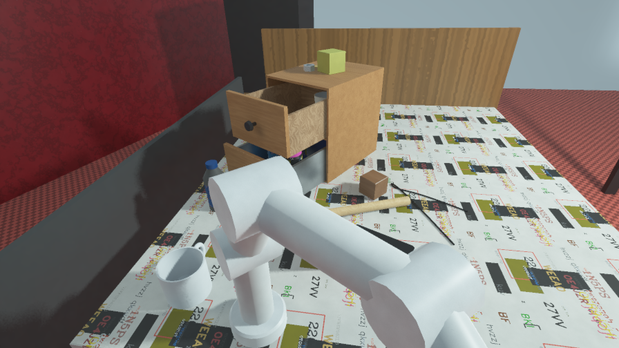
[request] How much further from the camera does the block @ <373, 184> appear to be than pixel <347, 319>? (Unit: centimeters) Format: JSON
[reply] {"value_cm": 29.1}
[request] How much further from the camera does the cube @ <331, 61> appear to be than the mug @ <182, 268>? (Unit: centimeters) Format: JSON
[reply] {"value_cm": 25.9}
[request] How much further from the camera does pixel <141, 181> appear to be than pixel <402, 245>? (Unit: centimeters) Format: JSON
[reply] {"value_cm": 20.3}
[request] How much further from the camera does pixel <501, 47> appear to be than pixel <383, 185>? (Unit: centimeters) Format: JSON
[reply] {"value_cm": 48.7}
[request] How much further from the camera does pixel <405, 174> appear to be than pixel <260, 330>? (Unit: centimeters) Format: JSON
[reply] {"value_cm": 48.3}
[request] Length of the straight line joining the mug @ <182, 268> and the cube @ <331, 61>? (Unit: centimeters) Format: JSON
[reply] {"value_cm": 68.4}
